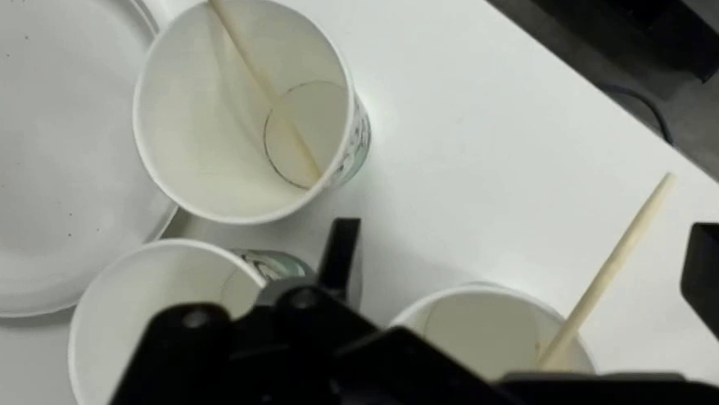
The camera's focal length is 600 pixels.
distance from camera to the white paper cup located at (481, 333) (inches)?

12.4 inches

Could you tell me how far apart the white table located at (486, 152) and the white paper cup located at (481, 333) really are (inches)?

3.8 inches

Can you tell me which is farther away, the green-printed white cup located at (199, 128) or the thin tan straw located at (612, 265)?

The green-printed white cup

So how far away from us is the white table located at (486, 152) in this picture (inches)?

12.7 inches

Looking at this photo, what's the depth of the surface at (670, 118) (inches)?

42.7 inches

